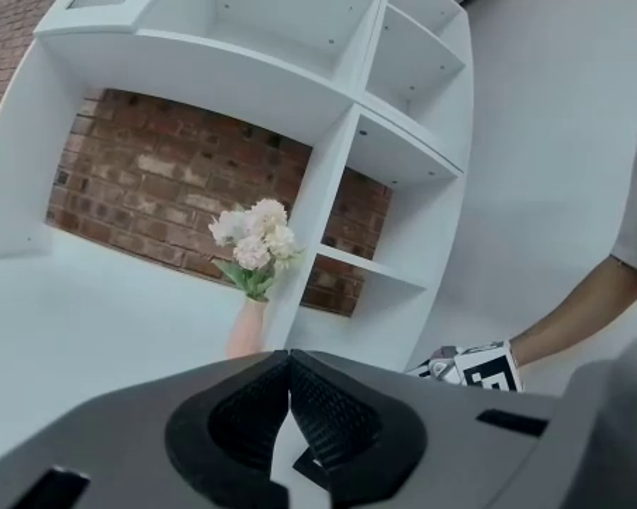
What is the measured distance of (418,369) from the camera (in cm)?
26.1

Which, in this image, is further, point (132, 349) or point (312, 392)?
point (132, 349)

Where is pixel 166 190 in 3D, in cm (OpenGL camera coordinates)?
(-41.9, 17.8, -48.4)

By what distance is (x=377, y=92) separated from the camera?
57.1 centimetres

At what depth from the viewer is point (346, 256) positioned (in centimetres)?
33.9

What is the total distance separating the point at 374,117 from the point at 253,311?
1.315 ft

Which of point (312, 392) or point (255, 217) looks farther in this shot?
point (255, 217)

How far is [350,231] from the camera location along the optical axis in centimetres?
69.5

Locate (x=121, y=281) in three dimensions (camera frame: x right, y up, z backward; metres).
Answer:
(-0.490, -0.076, -0.400)

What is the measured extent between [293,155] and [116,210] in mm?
554

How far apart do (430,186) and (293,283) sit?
40.3 centimetres

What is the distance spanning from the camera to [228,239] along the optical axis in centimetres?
28.2

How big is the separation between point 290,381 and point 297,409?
0.051 ft

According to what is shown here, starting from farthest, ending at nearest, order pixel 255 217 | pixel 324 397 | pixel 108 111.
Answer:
1. pixel 108 111
2. pixel 255 217
3. pixel 324 397

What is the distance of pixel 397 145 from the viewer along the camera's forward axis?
0.38m

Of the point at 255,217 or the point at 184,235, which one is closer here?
the point at 255,217

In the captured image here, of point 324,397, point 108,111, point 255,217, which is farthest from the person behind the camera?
point 108,111

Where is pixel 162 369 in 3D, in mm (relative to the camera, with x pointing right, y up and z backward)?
(-425, -332, -461)

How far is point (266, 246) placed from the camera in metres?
0.26

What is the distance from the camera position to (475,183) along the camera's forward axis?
71.4 cm

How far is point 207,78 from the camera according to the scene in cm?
30.1

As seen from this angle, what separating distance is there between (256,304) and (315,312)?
0.27 meters

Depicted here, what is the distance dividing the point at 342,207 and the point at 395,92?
432 millimetres
